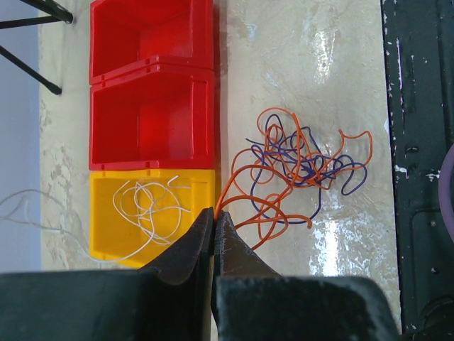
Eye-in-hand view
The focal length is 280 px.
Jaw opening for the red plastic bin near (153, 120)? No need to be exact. 12 centimetres
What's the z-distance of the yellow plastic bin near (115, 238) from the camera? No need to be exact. 40 centimetres
